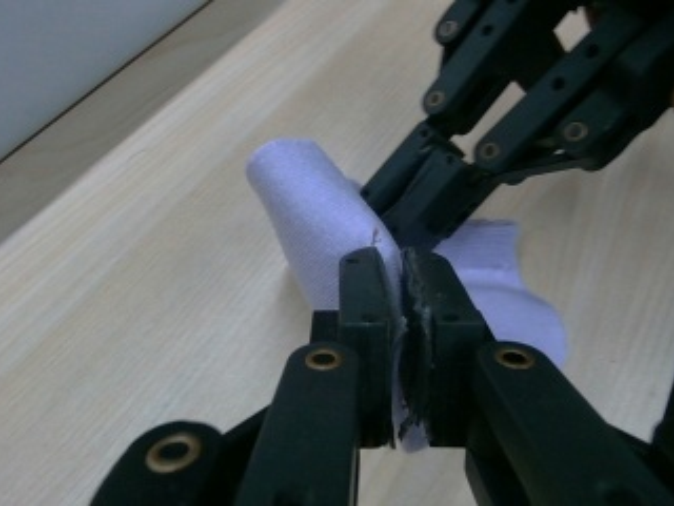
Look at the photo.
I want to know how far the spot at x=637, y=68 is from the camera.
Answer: About 10 centimetres
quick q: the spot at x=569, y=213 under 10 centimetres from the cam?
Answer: No
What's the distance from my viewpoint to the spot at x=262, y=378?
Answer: About 15 centimetres
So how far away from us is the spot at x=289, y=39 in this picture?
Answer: About 23 centimetres
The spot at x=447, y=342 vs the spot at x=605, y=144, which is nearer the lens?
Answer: The spot at x=447, y=342
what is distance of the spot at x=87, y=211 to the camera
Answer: About 18 centimetres
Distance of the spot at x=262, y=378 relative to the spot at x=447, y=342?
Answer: About 10 centimetres
